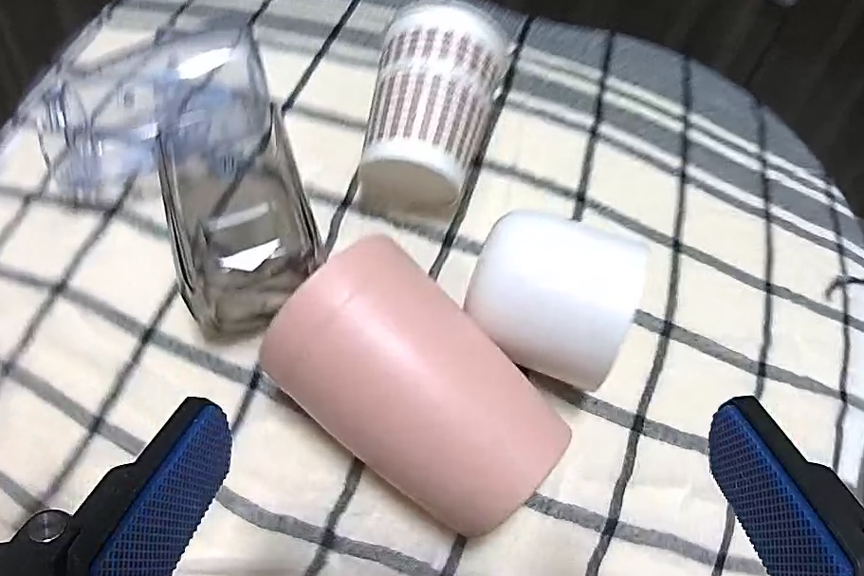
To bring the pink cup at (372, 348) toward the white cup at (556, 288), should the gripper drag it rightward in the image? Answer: Yes.
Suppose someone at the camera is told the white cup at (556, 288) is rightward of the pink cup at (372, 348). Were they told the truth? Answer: Yes.
